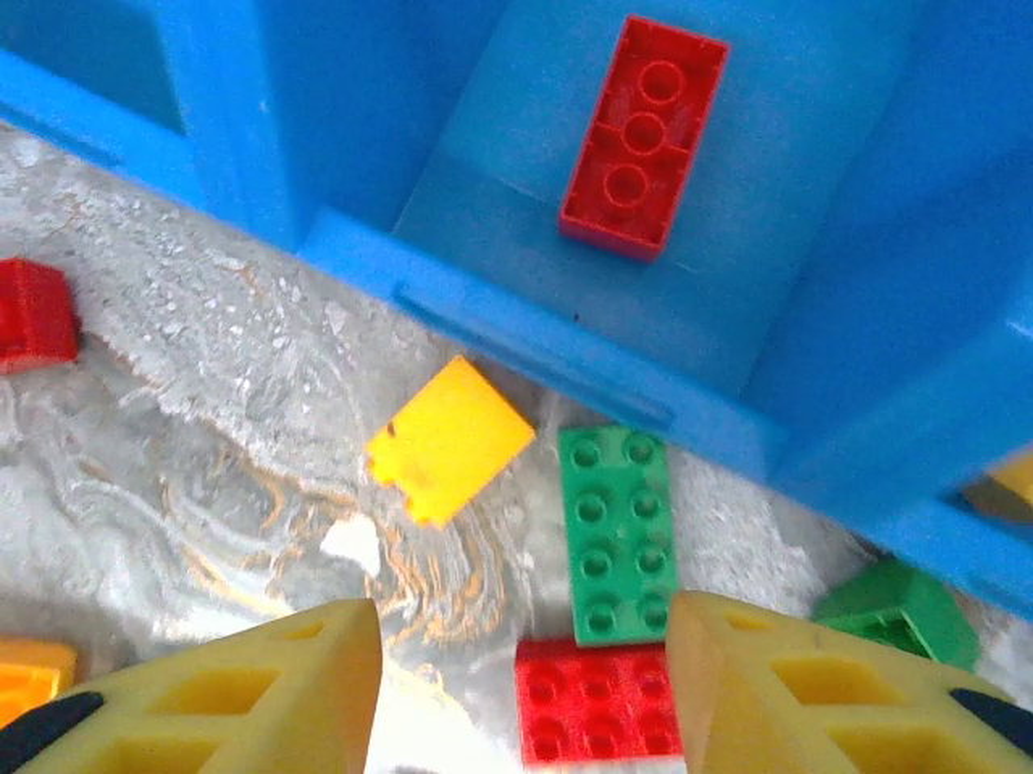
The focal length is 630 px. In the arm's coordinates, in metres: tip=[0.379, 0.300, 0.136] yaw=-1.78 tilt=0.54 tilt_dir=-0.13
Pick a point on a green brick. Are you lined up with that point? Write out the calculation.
Green brick: at (610, 466)
Spot straight below the gripper: (541, 527)
Gap right in the picture ~ 0.021 m
Gap up in the picture ~ 0.020 m
Picture right, in the arm's axes = (cos(yaw), sin(yaw)) = (cos(-1.78), sin(-1.78)) = (-0.208, -0.978)
Picture up, in the arm's axes = (-sin(yaw), cos(yaw)) = (0.978, -0.208)
Move = gap right * picture right + gap up * picture up = 0.021 * (-0.208, -0.978) + 0.020 * (0.978, -0.208) = (0.015, -0.025) m
Target = tip + move = (0.379, 0.300) + (0.015, -0.025) = (0.394, 0.275) m
Distance to move = sqrt(0.015**2 + (-0.025)**2) = 0.029 m
Lined up (within 0.02 m)? 0.029 >= 0.02, so no
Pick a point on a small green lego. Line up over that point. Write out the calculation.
Small green lego: at (894, 605)
Spot straight below the gripper: (541, 527)
Gap right in the picture ~ 0.099 m
Gap up in the picture ~ -0.021 m
Picture right, in the arm's axes = (cos(yaw), sin(yaw)) = (cos(-1.78), sin(-1.78)) = (-0.208, -0.978)
Picture up, in the arm's axes = (-sin(yaw), cos(yaw)) = (0.978, -0.208)
Move = gap right * picture right + gap up * picture up = 0.099 * (-0.208, -0.978) + (-0.021) * (0.978, -0.208) = (-0.041, -0.092) m
Target = tip + move = (0.379, 0.300) + (-0.041, -0.092) = (0.338, 0.208) m
Distance to move = sqrt((-0.041)**2 + (-0.092)**2) = 0.101 m
Already lined up (within 0.02 m)? 0.101 >= 0.02, so no
